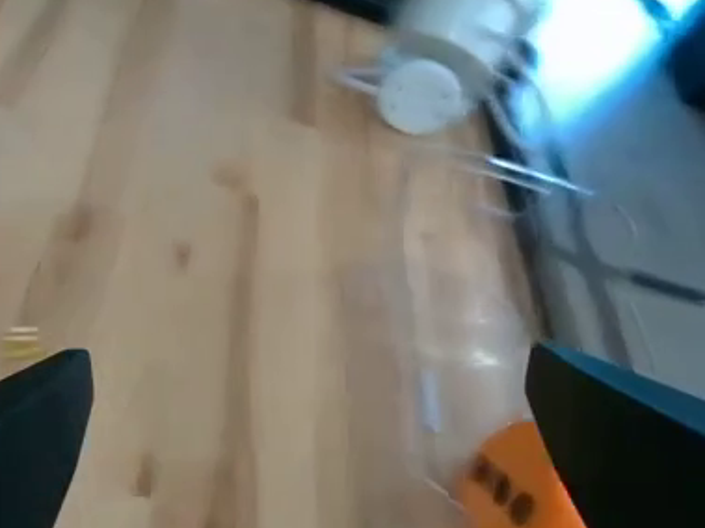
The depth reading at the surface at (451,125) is 60.2 cm.
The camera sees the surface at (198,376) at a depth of 33.6 cm.
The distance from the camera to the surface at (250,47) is 54.2 cm.
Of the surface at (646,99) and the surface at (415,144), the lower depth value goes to the surface at (415,144).
